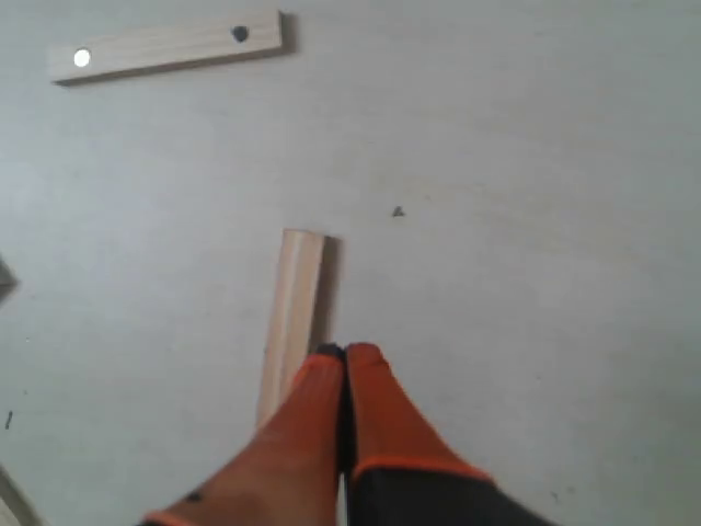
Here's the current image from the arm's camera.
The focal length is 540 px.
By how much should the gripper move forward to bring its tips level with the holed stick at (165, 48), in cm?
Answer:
about 15.4 centimeters
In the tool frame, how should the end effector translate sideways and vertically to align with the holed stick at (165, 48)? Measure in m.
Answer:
0.078 meters left, 0.067 meters up
